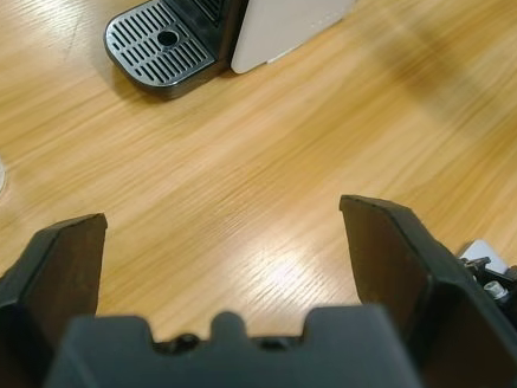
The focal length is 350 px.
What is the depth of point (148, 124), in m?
0.32
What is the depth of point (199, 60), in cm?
31.5
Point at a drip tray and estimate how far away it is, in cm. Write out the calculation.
Position in the image: (153, 46)
Endpoints: (123, 13), (183, 80)
Size in the image = sqrt((183 - 123)**2 + (80 - 13)**2) = 90 px
Actual size ~ 8.2 cm
Distance from the camera = focal length * actual size / size in the image = 350 * 8.2 / 90 = 31.9 cm
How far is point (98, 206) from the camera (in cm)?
28.6
